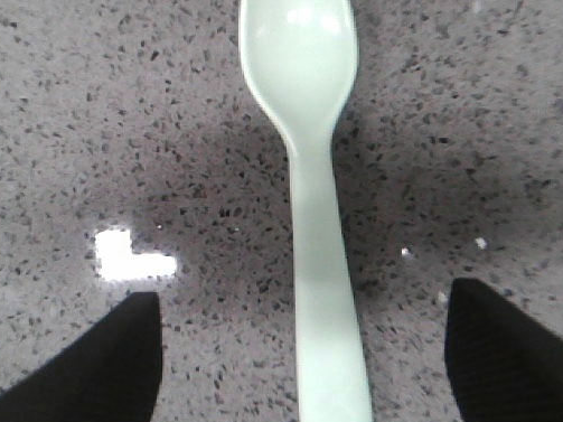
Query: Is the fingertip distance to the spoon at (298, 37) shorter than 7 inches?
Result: yes
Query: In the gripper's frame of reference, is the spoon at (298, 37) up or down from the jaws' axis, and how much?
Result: up by 2.1 inches
